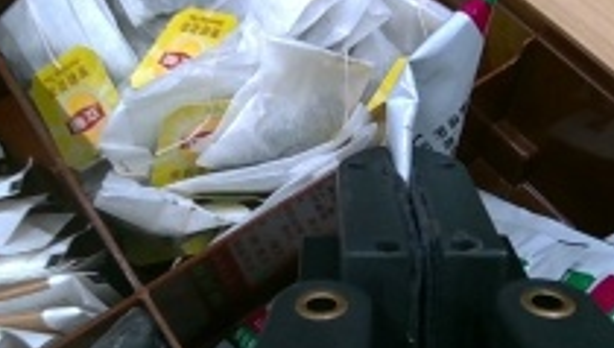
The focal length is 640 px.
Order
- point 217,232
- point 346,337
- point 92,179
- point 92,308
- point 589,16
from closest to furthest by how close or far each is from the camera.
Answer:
point 346,337 < point 92,308 < point 217,232 < point 92,179 < point 589,16

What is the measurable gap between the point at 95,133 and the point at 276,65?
59mm

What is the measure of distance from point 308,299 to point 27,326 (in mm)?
91

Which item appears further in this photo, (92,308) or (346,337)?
(92,308)

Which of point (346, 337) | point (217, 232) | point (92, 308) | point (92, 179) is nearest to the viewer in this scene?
point (346, 337)

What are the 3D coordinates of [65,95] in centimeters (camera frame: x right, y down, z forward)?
(-7.2, -2.4, 19.4)

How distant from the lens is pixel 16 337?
135 mm

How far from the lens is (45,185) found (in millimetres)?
184

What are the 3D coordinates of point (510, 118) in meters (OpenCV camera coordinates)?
(0.065, -0.018, 0.199)

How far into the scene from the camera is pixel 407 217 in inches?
3.48

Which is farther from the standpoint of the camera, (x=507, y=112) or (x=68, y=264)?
(x=507, y=112)

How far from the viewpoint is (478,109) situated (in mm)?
188

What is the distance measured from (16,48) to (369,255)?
16.7 centimetres

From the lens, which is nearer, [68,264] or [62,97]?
[68,264]

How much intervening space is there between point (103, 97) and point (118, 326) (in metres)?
0.076

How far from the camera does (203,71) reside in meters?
0.170

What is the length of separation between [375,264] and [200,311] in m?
0.092

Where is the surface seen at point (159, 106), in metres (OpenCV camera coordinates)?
(-0.038, -0.018, 0.168)

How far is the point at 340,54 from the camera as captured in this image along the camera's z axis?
188 mm

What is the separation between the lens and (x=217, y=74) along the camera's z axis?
0.566 ft

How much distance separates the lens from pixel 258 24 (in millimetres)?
178

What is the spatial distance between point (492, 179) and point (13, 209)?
145 millimetres

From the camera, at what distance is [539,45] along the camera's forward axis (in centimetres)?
17.5
